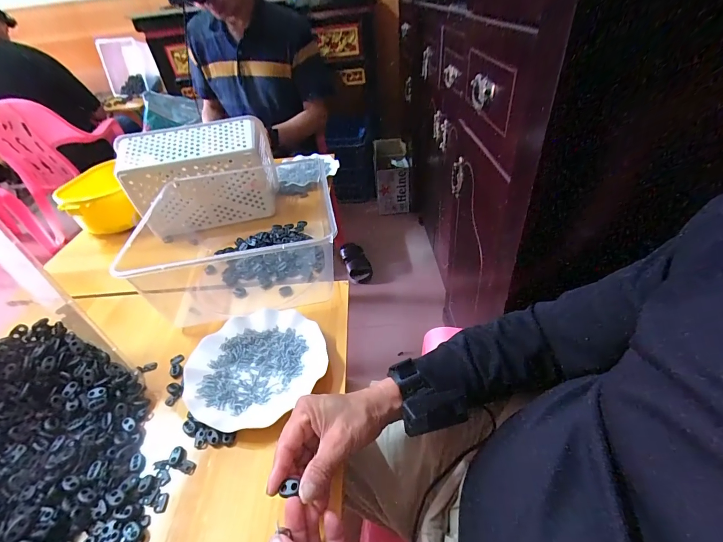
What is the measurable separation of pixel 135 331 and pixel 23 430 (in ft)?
1.179

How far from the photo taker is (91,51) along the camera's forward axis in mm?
1912

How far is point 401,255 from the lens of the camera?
1431 millimetres

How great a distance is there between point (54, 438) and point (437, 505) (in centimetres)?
45.2

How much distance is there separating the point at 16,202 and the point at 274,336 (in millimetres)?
1866

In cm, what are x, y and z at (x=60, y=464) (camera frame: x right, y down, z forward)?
(-33.3, 21.4, 37.9)

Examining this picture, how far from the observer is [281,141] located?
4.113 feet

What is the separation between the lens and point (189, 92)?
1476 millimetres

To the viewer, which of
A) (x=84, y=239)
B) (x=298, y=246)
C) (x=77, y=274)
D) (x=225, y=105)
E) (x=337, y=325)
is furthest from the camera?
(x=225, y=105)

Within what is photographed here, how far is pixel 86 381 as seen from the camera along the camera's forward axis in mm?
436

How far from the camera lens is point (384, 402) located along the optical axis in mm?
362

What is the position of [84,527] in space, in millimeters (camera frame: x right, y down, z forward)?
(-278, 257, 343)

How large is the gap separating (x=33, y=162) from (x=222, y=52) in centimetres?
99.9

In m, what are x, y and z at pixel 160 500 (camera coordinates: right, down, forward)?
(-0.212, 0.242, 0.361)

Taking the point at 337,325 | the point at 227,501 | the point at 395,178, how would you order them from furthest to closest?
the point at 395,178 > the point at 337,325 > the point at 227,501

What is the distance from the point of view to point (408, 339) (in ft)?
3.733

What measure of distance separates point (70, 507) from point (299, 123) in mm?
1160

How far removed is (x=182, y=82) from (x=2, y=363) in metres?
1.402

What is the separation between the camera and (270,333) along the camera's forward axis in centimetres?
51.1

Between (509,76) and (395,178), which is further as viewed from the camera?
(395,178)

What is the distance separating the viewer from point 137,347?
0.753 m

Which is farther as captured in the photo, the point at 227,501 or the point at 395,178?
the point at 395,178

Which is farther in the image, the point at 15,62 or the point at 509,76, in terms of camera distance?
the point at 15,62
